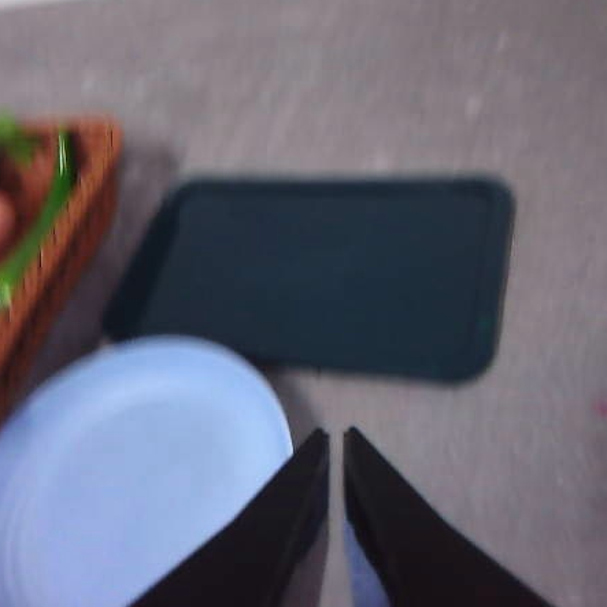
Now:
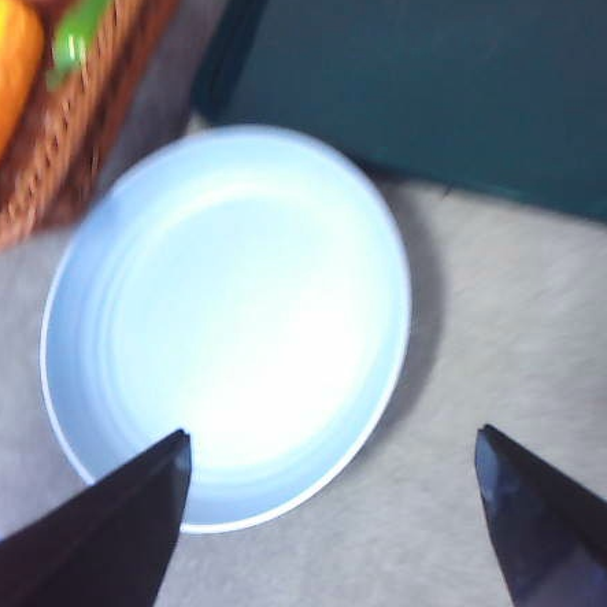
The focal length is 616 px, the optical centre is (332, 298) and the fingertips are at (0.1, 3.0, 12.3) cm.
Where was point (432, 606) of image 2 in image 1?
out of view
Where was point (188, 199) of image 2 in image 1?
[97, 407]
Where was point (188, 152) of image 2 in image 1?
[99, 367]
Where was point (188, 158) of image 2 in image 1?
[99, 371]
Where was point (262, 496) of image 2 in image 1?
out of view
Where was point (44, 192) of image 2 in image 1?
out of view
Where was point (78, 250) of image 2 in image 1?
out of view
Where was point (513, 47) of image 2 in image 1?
[357, 261]
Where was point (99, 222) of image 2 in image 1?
[12, 434]
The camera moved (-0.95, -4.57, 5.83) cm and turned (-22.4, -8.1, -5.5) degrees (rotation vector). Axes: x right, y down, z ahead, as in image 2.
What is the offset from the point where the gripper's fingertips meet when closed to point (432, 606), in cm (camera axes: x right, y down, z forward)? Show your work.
In image 1: out of view, so can't triangulate
Estimated depth: about 25.9 cm
Right of the camera = (x - centre x) * depth / focal length = (432 - 332) * 25.9 / 616 = 4.2 cm
Down from the camera = (y - centre y) * depth / focal length = (606 - 298) * 25.9 / 616 = 12.9 cm
Offset = (right, down, depth) - fingertips = (4.2, 12.9, 25.9) - (0.1, 3.0, 12.3) = (4.1, 9.9, 13.6) cm
Between the fingers? no
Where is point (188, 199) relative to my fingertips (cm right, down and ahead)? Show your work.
In image 1: (97, 407)
Lens distortion: small
Corrected for the turn = (97, 407) rotated by (22.4, 8.1, 5.5) degrees = (193, 145)
Parallax in y = 145 - 199 = -54 px
Pixels from centre = 145 - 298 = -153 px
Depth = (focal length * move down - pixels from centre * move ahead) / parallax = (616 * (-4.57) - (-153) * 5.83) / (-54) = (-2815.12 - (-891.99)) / (-54) = -1923.13 / (-54) = 35.6 cm
Right of the camera = (x - centre x) * depth / focal length = (188 - 332) * 35.6 / 616 = -8.3 cm
Down from the camera = (y - centre y) * depth / focal length = (199 - 298) * 35.6 / 616 = -5.7 cm
Offset = (right, down, depth) - fingertips = (-8.3, -5.7, 35.6) - (0.1, 3.0, 12.3) = (-8.4, -8.7, 23.3) cm
Between the fingers? no
